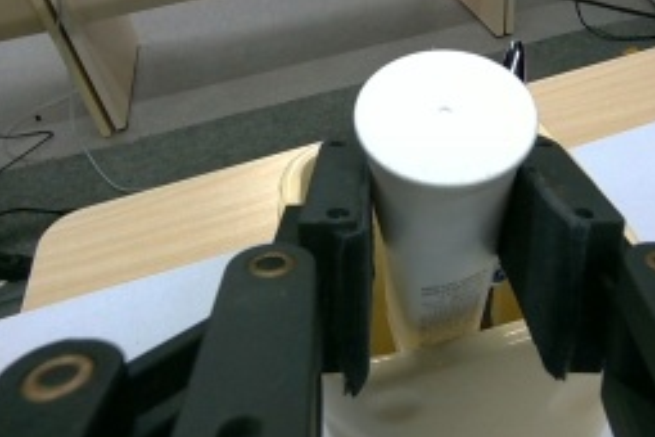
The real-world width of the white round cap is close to 2.9 cm.
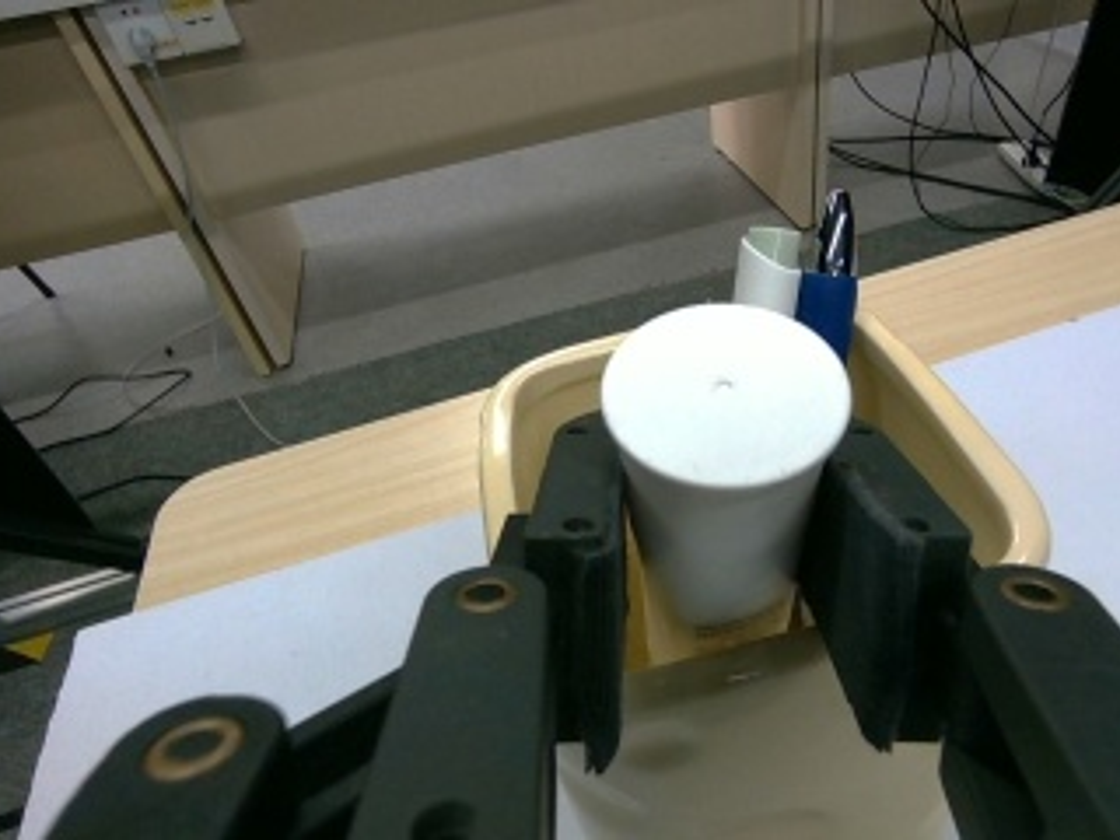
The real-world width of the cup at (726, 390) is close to 2.4 cm.
